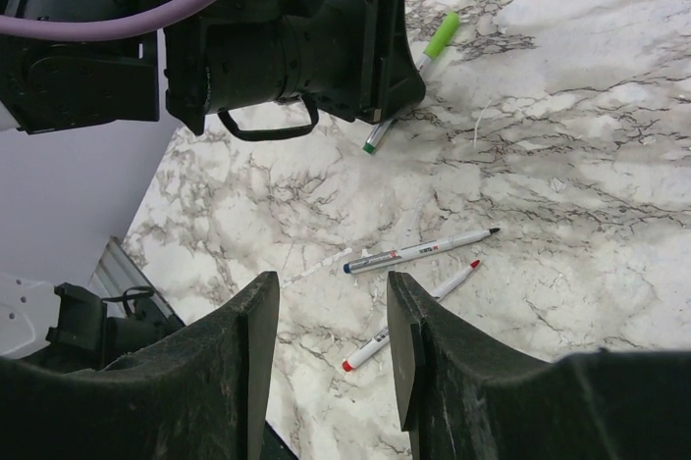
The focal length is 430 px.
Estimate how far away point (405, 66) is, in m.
0.332
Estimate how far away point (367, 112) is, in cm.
30.2
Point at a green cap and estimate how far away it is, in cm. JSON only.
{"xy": [450, 25], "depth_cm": 36.6}
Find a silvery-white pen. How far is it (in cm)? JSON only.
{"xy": [383, 259], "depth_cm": 34.4}
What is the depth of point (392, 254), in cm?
34.0
